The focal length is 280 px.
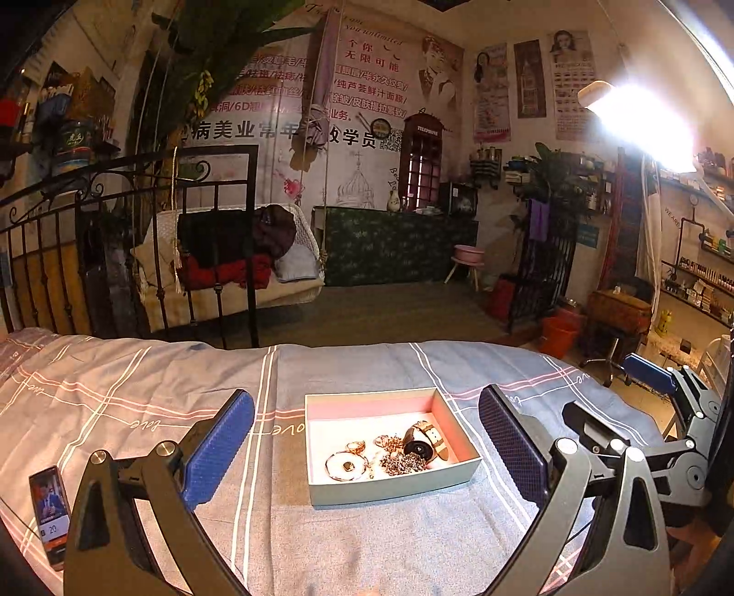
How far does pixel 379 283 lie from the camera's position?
281.6 centimetres

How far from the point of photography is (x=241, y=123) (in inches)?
79.83

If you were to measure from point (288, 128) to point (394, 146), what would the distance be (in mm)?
1222

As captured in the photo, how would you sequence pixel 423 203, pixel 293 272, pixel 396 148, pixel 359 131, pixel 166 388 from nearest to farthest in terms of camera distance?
1. pixel 166 388
2. pixel 293 272
3. pixel 359 131
4. pixel 396 148
5. pixel 423 203

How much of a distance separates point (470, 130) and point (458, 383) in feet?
12.196

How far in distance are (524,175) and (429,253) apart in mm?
1385

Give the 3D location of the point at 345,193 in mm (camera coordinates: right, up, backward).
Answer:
(-226, 1212, -2783)

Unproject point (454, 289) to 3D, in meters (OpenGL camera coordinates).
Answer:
(0.920, 0.200, -2.855)

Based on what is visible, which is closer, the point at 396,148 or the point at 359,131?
the point at 359,131

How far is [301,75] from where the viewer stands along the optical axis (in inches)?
81.00

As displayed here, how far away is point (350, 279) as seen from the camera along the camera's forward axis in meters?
2.665

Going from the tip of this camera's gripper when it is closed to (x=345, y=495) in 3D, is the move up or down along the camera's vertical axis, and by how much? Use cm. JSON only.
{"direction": "down", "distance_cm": 16.4}

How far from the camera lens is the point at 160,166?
1503 mm

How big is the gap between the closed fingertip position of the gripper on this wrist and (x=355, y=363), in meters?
0.423

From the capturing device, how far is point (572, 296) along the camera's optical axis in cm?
223.7

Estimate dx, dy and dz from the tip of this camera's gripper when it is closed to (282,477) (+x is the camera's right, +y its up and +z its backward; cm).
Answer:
(-10.2, -17.1, -15.9)

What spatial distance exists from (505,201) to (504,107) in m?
1.253

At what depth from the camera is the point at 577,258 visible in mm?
2150

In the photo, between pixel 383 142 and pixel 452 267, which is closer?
pixel 383 142

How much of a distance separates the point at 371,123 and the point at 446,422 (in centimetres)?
313.7

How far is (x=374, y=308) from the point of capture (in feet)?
7.290

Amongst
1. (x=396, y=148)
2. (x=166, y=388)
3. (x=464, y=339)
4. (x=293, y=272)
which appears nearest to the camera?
(x=166, y=388)

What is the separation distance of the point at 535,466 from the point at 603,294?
7.172 ft

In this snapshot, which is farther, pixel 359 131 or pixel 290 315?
pixel 359 131

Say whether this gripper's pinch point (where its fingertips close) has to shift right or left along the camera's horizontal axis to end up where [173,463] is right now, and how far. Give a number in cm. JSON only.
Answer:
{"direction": "left", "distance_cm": 5.5}

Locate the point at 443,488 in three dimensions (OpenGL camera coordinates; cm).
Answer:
(9.4, -21.9, -28.4)

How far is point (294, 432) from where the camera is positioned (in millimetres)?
365
